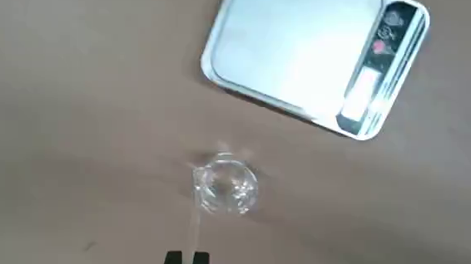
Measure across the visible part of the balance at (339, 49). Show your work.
Real span: about 20.6 cm
Endpoints: (221, 3), (406, 76)
Apparent span = sqrt((406 - 221)^2 + (76 - 3)^2) = 199 px
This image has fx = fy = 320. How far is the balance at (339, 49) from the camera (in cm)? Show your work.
Depth = focal length * real span / apparent span = 320 * 20.6 / 199 = 33.1 cm
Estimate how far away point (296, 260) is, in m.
0.394
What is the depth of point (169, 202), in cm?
38.7
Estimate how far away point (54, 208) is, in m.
0.394
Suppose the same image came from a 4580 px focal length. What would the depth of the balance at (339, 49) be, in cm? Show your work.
Depth = focal length * real span / apparent span = 4580 * 20.6 / 199 = 474.1 cm
